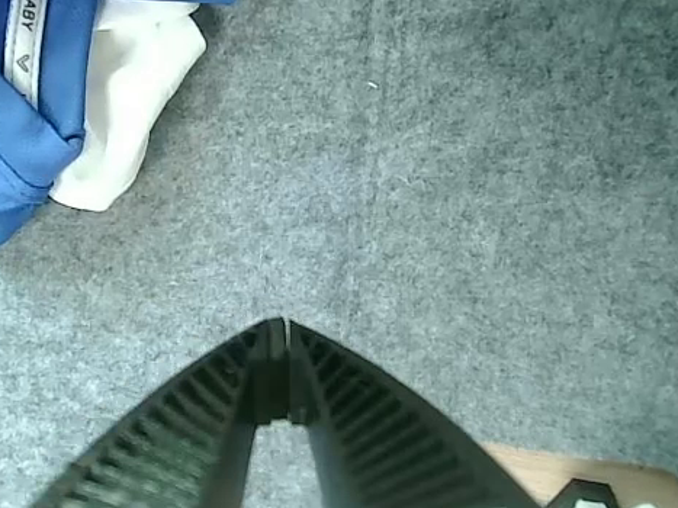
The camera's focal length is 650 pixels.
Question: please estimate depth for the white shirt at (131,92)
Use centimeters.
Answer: 21.8 centimeters

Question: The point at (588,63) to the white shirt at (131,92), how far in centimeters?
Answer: 15.4 centimeters

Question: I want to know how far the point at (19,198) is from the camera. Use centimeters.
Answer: 21.5 centimeters

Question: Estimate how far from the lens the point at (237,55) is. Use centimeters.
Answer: 23.4 centimeters

